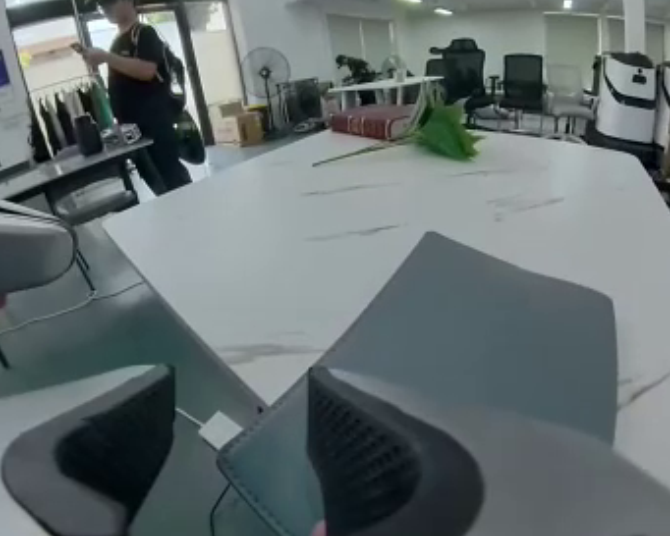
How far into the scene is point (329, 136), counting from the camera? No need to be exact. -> 0.7 metres
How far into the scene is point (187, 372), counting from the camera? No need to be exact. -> 1.2 metres
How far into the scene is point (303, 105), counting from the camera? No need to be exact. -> 4.6 metres
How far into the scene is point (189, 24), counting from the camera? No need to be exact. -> 3.2 metres
